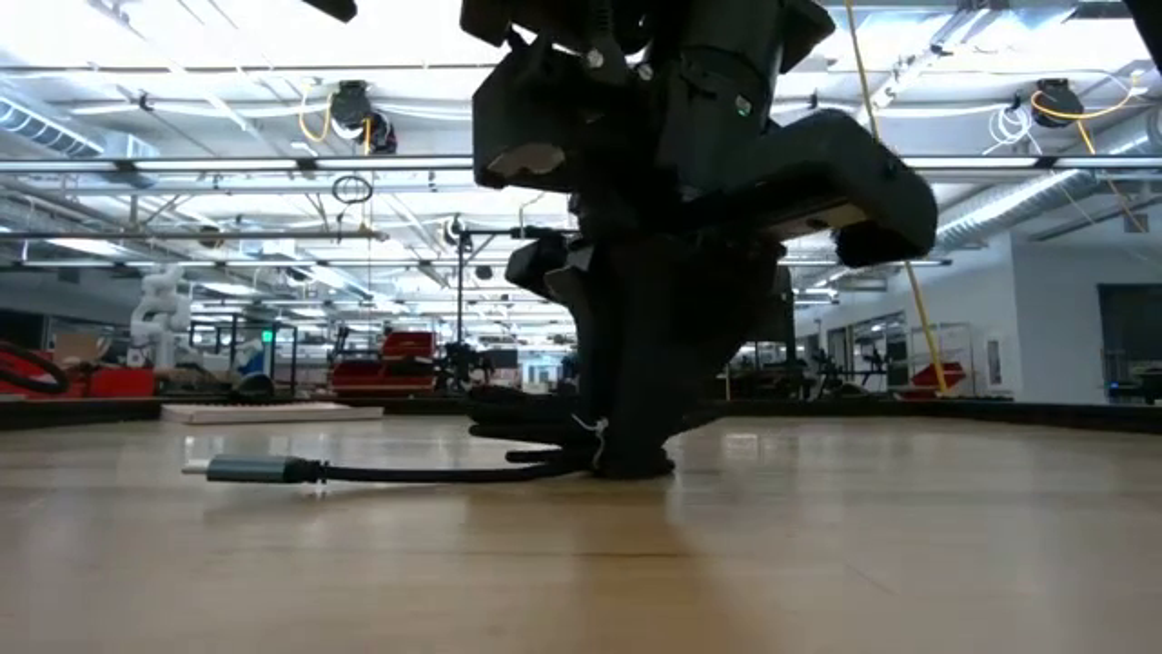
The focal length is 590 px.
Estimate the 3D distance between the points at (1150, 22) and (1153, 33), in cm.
0.7
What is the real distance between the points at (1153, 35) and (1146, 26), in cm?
0.7
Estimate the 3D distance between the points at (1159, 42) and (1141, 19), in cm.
1.8
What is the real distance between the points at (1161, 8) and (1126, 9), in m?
0.016
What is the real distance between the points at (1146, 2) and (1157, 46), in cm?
2.7
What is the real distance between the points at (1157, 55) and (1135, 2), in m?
0.035
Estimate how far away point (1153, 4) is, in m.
0.350
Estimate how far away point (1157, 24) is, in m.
0.354
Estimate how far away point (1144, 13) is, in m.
0.356
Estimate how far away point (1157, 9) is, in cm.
35.0
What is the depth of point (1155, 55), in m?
0.362
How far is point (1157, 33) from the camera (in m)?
0.356
